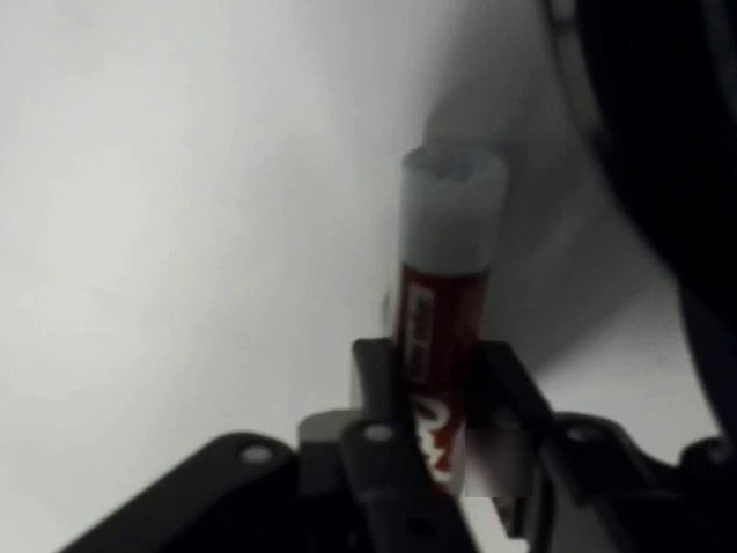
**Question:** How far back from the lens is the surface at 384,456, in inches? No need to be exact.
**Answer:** Roughly 5 inches.

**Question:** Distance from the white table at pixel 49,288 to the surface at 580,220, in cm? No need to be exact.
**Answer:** Somewhere around 11 centimeters.

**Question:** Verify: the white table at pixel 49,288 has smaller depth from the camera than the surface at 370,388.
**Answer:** No.

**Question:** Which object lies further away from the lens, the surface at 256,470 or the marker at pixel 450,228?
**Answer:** The marker at pixel 450,228, I'd say.

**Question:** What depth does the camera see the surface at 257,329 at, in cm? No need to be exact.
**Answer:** Its depth is about 18 centimeters.

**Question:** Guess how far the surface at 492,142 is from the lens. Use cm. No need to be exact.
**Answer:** I'd say 16 centimeters.

